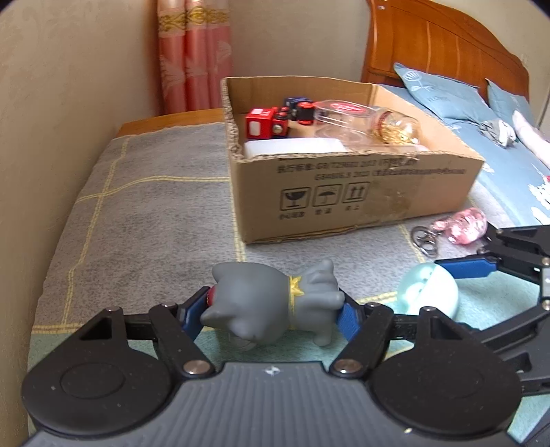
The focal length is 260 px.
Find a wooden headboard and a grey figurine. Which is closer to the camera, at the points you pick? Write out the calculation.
Wooden headboard: pixel (437, 45), depth ~ 92.3 cm
Grey figurine: pixel (272, 303), depth ~ 12.3 cm
Depths: 12.3 < 92.3
Closer: grey figurine
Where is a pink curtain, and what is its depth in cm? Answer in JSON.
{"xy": [193, 55], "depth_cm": 51.5}
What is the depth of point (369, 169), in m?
0.169
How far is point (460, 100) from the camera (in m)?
0.913
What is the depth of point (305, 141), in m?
0.207
